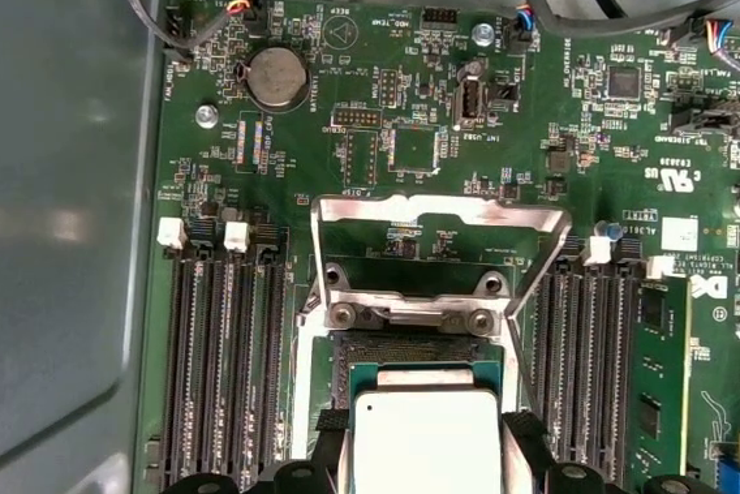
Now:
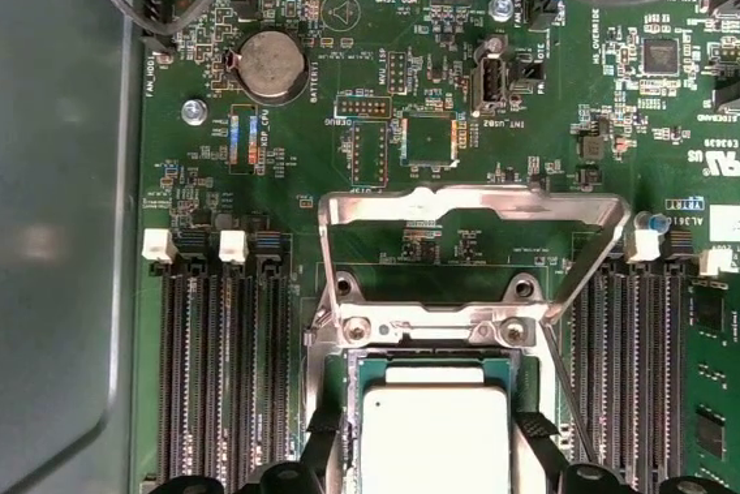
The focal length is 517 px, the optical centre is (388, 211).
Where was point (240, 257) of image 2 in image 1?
[242, 246]
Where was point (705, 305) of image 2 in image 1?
[650, 305]
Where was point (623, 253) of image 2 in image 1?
[579, 256]
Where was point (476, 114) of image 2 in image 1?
[457, 127]
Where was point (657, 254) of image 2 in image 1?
[608, 258]
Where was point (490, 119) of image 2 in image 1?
[469, 132]
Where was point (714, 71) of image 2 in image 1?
[671, 97]
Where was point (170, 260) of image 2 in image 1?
[180, 245]
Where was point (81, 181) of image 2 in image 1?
[107, 174]
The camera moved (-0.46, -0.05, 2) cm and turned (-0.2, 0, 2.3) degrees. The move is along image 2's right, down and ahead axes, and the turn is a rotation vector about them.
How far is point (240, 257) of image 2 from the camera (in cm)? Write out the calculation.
Same point in image 1: (242, 246)
Lens distortion: small
Without the rotation = (242, 246) rotated by (0.2, 0, -2.3) degrees = (244, 250)
Shift in y = 250 − 257 = -7 px, too small to triangulate
Estimated depth ≈ 14.0 cm
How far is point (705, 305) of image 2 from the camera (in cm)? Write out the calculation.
Same point in image 1: (650, 305)
Lens distortion: small
Without the rotation = (650, 305) rotated by (0.2, 0, -2.3) degrees = (653, 293)
Shift in x = 653 − 705 = -52 px
Pixels from centre = 653 − 388 = 265 px
Depth = (focal length × move right − pixels from centre × move ahead) / shift = (517 × (-0.46) − 265 × 2) / (-52) = (-237.82 − 530) / (-52) = -767.82 / (-52) = 14.8 cm
